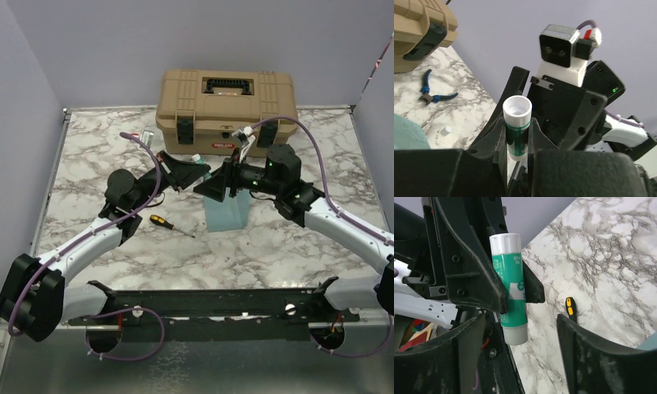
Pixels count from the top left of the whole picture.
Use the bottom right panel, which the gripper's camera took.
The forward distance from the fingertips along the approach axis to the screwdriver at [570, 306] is 155 millimeters.
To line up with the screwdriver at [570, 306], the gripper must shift right.
